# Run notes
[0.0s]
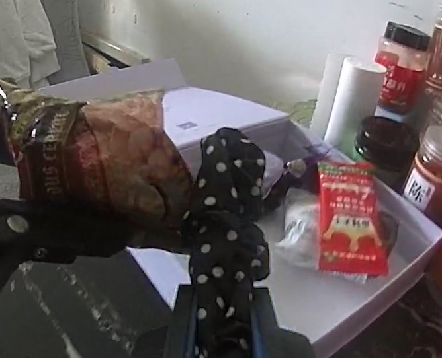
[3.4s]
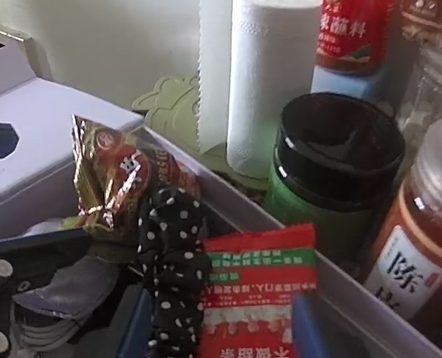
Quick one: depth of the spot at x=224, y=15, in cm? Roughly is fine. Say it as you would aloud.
Twenty-three centimetres.
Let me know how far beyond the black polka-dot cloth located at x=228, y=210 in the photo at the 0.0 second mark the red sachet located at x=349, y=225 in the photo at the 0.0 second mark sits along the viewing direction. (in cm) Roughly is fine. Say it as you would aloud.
Twenty-one centimetres.
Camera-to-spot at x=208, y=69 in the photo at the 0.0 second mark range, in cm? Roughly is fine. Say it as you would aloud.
Eighty centimetres.
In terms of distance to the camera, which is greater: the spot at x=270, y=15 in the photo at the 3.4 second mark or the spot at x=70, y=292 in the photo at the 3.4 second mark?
The spot at x=270, y=15 in the photo at the 3.4 second mark.
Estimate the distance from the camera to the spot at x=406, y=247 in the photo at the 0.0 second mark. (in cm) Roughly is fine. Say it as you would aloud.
Thirty-seven centimetres.
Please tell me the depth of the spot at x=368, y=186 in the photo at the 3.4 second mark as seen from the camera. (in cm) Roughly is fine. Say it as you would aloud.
Twenty centimetres.
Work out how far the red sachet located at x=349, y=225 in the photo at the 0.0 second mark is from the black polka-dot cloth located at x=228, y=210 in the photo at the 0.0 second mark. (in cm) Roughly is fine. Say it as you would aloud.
Twenty-four centimetres.
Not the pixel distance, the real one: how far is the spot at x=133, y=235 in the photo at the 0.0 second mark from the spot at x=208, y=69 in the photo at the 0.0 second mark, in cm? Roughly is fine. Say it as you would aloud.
Seventy centimetres.
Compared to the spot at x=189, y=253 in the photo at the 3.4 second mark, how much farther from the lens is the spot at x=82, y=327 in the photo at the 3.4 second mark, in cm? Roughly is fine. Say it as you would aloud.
Three centimetres.
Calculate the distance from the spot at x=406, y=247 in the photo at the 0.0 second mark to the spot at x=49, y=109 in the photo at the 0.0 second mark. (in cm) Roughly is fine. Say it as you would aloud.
Thirty-six centimetres.
